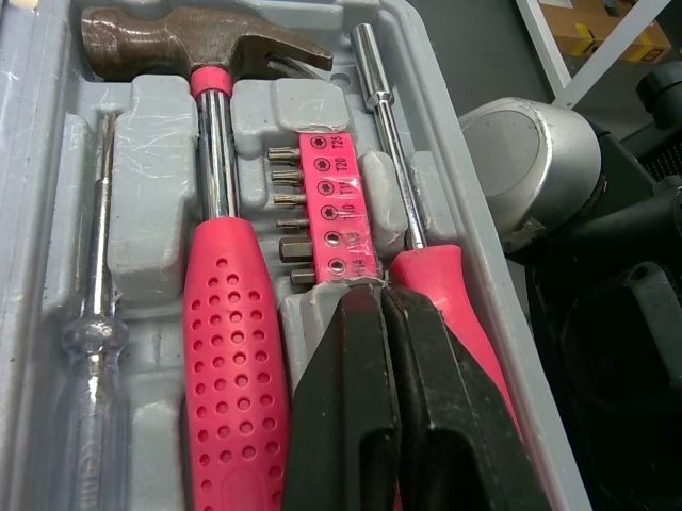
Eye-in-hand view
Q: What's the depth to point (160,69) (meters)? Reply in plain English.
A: 0.127 meters from the camera.
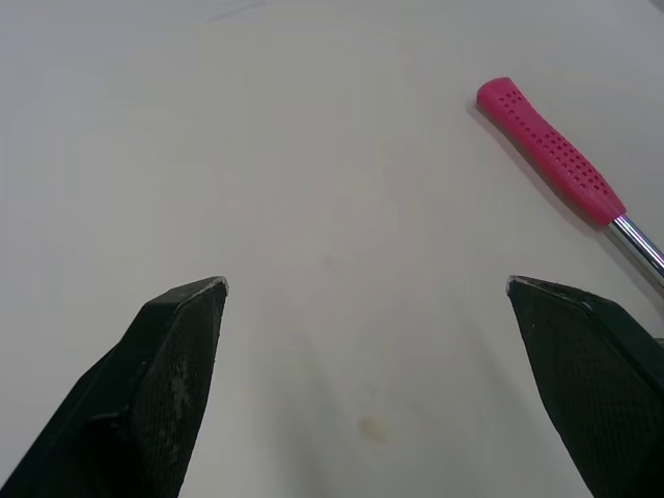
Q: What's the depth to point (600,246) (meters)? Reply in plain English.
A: 0.204 meters from the camera.
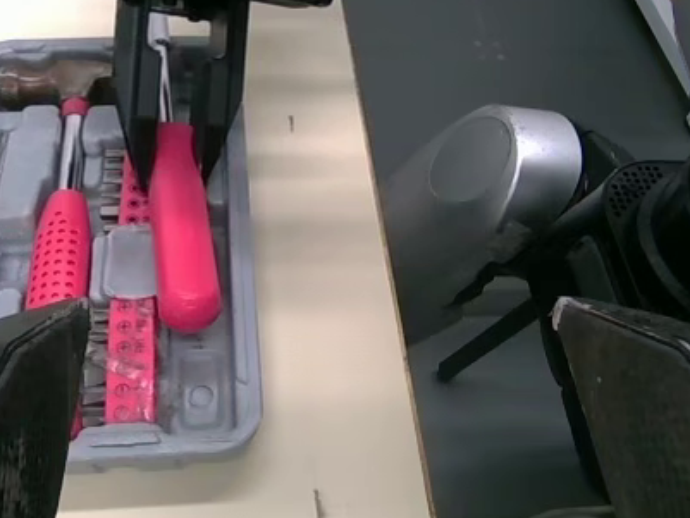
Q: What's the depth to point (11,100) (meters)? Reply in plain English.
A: 0.281 meters from the camera.
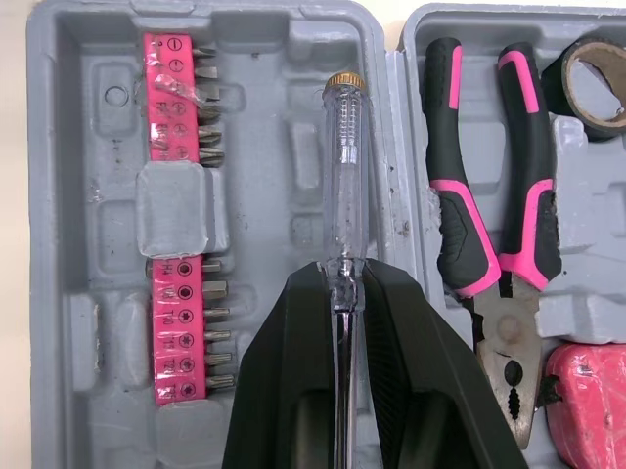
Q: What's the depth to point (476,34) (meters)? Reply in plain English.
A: 0.150 meters from the camera.
